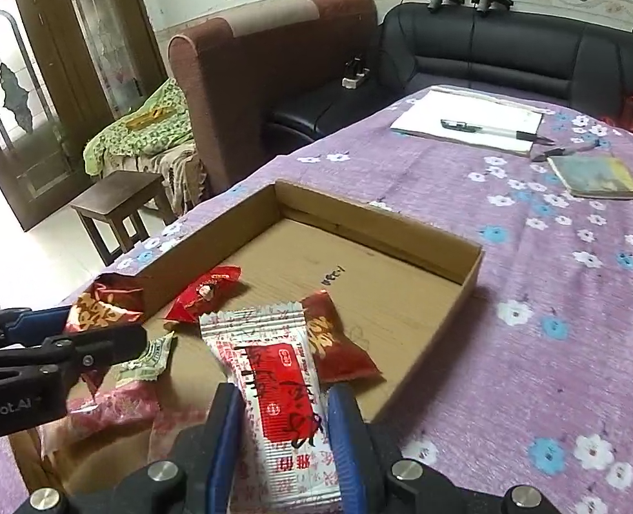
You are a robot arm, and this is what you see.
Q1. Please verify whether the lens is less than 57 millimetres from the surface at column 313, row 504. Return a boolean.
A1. False

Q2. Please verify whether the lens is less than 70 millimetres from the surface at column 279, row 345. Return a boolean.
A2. False

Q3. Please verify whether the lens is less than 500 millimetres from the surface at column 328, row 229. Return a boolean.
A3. True

